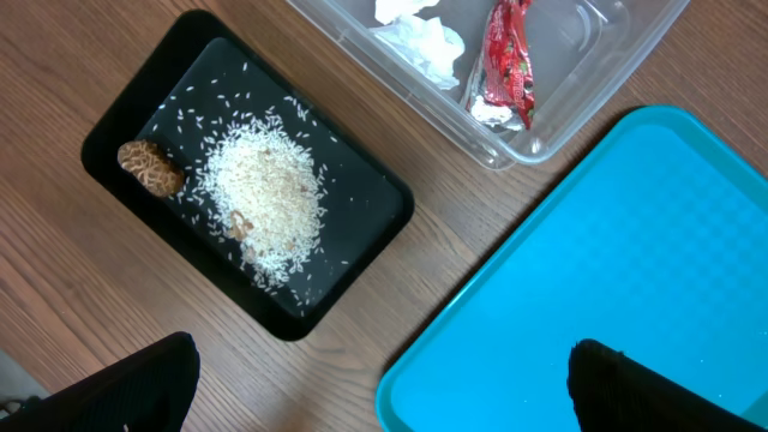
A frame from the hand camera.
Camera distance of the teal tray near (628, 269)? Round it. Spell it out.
Thirty-eight centimetres

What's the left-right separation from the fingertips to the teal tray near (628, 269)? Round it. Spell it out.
Right twenty-four centimetres

